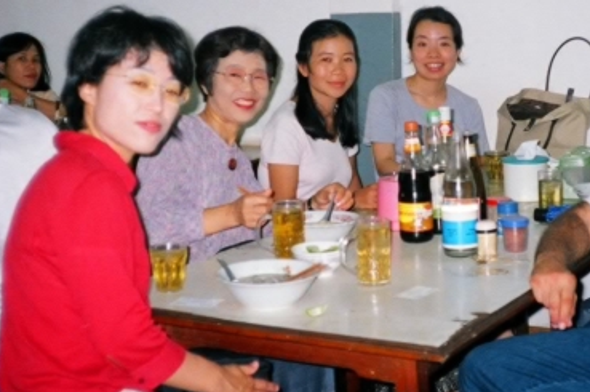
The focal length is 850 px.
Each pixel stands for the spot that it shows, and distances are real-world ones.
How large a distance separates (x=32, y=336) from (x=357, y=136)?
1.97 meters

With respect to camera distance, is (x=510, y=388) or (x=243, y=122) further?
(x=243, y=122)

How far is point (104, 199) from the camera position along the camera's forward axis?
65.0 inches

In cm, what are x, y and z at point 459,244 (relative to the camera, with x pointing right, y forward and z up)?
(45, 231, -13)

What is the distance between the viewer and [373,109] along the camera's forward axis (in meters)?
3.84

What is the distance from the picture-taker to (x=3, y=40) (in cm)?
479

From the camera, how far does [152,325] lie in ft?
5.55

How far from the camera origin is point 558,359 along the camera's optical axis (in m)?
2.12

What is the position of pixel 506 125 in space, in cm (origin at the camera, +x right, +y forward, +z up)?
(99, 390, 33)

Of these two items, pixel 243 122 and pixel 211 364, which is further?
pixel 243 122

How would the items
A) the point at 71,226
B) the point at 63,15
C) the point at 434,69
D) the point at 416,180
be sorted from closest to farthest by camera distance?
1. the point at 71,226
2. the point at 416,180
3. the point at 434,69
4. the point at 63,15

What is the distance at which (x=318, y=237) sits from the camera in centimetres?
249

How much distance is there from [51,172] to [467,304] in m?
0.94

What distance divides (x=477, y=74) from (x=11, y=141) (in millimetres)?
2480

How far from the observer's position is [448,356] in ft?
5.58

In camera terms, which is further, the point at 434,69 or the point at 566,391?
the point at 434,69

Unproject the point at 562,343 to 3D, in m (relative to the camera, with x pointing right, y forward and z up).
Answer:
(0.69, 2.16, -0.38)

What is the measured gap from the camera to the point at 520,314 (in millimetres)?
2003

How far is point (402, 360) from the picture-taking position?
174 cm

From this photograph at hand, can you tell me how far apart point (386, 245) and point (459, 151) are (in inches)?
34.4

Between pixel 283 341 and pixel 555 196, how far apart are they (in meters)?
1.32

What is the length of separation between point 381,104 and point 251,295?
200 centimetres

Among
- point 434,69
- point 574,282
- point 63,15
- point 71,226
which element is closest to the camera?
point 71,226
